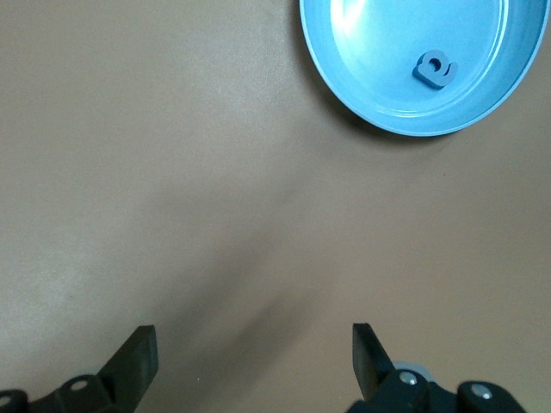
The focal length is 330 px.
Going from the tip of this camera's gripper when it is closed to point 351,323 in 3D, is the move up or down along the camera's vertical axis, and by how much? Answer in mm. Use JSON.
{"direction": "down", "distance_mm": 47}

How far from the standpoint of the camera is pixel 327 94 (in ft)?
0.891

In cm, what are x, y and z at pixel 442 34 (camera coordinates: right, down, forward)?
(13.7, -14.3, 27.2)

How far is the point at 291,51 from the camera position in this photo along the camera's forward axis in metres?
0.263

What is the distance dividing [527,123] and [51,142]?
40.2cm

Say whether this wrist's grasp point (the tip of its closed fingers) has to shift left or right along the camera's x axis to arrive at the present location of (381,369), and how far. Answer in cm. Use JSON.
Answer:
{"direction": "right", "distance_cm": 4.7}

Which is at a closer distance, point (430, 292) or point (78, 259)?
point (78, 259)

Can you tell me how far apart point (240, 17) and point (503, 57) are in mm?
218

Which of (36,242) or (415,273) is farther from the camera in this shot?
(415,273)

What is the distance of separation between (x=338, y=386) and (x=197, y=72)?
0.308 meters

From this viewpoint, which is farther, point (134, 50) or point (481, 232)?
point (481, 232)

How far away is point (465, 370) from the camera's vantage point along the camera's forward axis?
1.097 ft

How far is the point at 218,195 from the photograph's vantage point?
273mm

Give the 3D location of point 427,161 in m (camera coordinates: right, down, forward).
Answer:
(0.132, -0.041, 0.293)

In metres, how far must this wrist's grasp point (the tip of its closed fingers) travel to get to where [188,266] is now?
0.132

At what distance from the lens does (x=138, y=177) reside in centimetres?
26.3

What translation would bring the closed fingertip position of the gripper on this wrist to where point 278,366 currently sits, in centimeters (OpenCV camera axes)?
(1.2, 8.6, 14.2)

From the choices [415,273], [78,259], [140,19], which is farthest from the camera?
[415,273]

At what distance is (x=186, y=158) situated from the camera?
266 mm

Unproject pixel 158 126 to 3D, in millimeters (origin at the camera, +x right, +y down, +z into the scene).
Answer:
(-92, -63, 259)

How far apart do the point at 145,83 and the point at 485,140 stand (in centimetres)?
29.3

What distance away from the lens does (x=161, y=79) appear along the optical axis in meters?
0.254

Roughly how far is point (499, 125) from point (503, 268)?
0.138 m

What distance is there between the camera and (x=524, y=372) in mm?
345

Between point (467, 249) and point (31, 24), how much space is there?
1.317ft

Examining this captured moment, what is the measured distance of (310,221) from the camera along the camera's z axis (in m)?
0.287

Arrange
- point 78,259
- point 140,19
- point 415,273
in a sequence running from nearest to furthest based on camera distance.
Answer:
point 140,19
point 78,259
point 415,273
